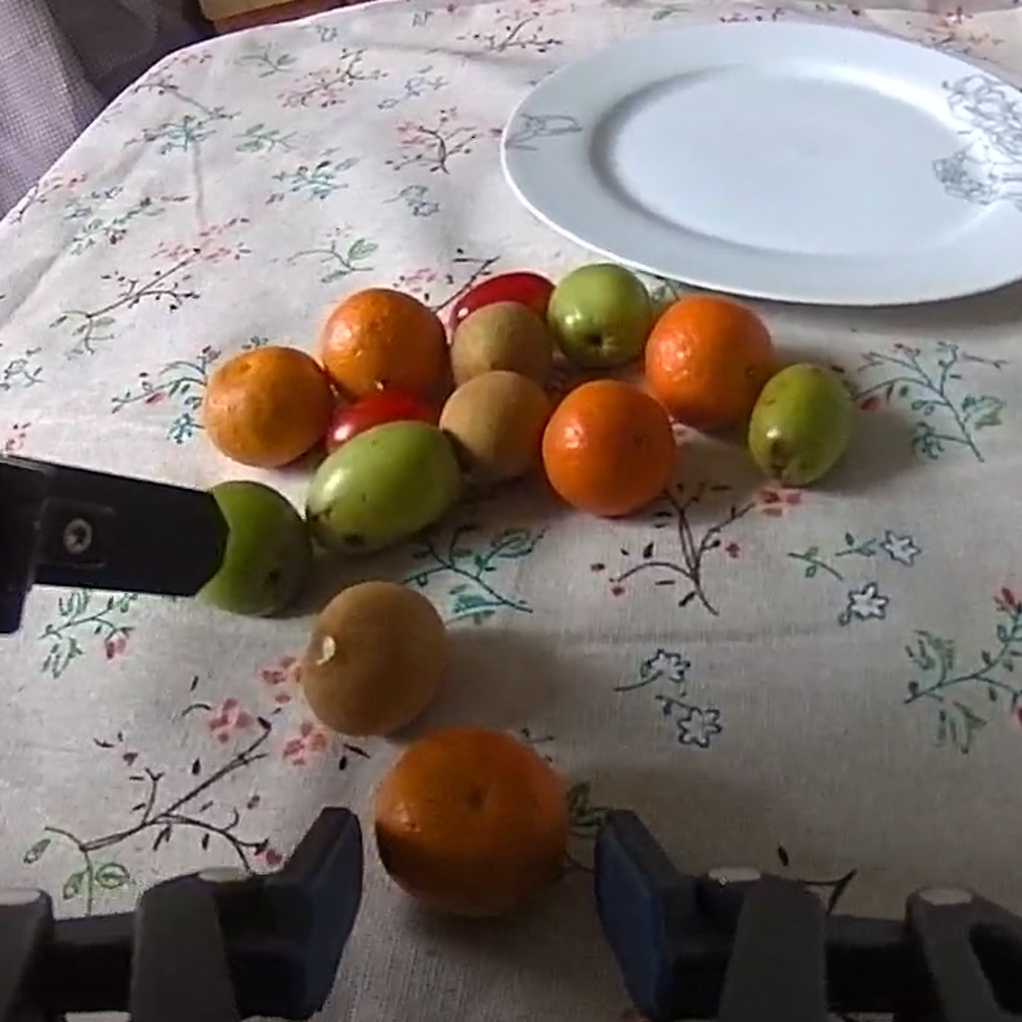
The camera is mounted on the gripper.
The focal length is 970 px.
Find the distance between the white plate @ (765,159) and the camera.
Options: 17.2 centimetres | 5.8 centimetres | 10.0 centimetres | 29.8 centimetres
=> 29.8 centimetres
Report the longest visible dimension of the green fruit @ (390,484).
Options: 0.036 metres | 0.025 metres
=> 0.036 metres
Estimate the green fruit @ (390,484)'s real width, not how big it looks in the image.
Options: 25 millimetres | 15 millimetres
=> 25 millimetres
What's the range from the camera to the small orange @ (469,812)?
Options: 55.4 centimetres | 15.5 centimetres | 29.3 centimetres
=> 15.5 centimetres
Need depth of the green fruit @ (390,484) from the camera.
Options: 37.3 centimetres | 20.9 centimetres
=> 20.9 centimetres
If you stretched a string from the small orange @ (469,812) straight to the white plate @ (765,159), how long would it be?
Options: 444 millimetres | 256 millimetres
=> 256 millimetres
